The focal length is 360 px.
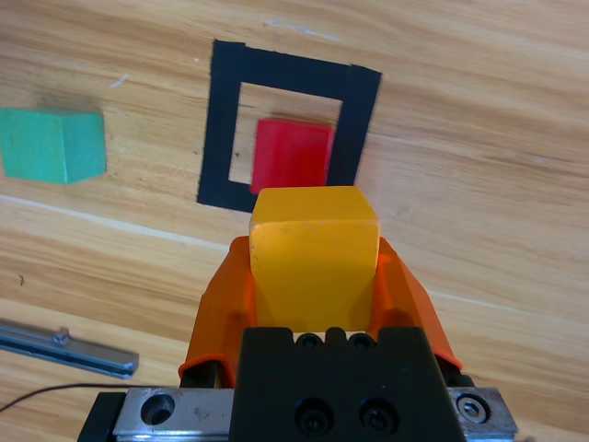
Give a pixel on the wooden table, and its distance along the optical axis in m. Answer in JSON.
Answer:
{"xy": [478, 165], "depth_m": 0.222}

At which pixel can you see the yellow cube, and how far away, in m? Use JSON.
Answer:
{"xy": [314, 259], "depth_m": 0.116}

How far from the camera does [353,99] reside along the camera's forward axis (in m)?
0.217

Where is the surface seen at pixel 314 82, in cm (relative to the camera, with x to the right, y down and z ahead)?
(1.2, -8.8, 21.6)

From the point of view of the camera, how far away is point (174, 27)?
215mm

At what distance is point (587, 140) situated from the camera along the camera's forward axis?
0.210 meters

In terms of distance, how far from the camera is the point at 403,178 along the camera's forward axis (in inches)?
9.02

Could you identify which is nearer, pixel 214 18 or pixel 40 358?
pixel 214 18

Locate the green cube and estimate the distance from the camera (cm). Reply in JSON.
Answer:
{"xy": [51, 145], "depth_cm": 20.5}

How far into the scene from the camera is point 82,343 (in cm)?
30.0

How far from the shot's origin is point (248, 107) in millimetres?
225

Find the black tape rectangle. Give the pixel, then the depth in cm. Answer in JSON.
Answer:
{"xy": [218, 130], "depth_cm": 23.2}

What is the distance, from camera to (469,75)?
0.206 metres

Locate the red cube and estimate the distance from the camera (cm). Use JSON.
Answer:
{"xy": [290, 155], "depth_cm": 20.0}

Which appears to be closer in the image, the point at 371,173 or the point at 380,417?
the point at 380,417

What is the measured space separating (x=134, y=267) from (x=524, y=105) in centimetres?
28.2

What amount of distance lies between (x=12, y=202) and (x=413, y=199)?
289 mm

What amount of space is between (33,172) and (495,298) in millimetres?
308

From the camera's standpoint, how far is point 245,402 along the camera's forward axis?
66 millimetres

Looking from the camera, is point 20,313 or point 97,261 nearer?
point 97,261

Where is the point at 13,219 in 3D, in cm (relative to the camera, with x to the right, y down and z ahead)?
(-21.3, -0.7, 27.1)

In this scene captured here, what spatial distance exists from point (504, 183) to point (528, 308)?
0.305ft
